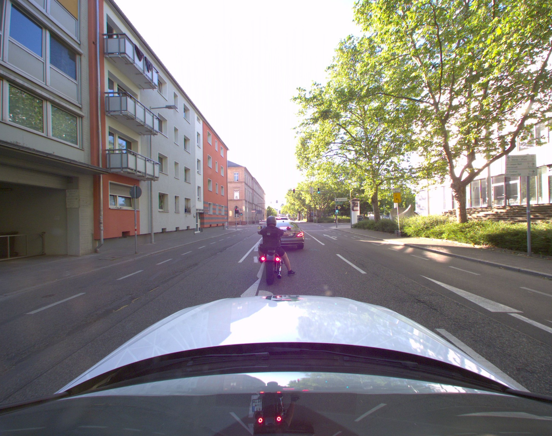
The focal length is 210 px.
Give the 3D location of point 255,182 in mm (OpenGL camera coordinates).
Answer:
(-7773, 10907, -65867)

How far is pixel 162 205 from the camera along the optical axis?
15.3 m

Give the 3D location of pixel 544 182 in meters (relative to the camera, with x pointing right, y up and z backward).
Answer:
(22.93, 2.89, -17.88)

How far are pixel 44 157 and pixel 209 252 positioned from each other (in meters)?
6.49

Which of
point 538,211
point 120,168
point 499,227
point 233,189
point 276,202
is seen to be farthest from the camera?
point 276,202

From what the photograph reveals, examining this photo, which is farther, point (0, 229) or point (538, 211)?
point (538, 211)

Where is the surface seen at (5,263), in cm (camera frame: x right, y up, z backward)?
(-982, -164, -740)

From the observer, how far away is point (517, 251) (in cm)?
771

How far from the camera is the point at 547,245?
6.91 meters

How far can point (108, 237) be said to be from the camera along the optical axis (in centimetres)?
1006

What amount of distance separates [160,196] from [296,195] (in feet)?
204

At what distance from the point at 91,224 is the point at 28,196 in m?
2.80

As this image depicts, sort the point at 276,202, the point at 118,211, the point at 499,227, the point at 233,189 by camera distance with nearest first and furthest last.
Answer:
the point at 499,227
the point at 118,211
the point at 233,189
the point at 276,202

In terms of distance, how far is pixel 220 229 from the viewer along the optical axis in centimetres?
2859

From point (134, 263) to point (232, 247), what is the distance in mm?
4587

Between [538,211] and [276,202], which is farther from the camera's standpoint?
[276,202]

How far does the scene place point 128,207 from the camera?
468 inches

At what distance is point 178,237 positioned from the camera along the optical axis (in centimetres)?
1712

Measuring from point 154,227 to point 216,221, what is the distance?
1263cm

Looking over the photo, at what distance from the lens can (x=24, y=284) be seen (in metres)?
5.35

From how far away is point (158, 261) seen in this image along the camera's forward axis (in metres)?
8.03

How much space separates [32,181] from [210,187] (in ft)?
57.1
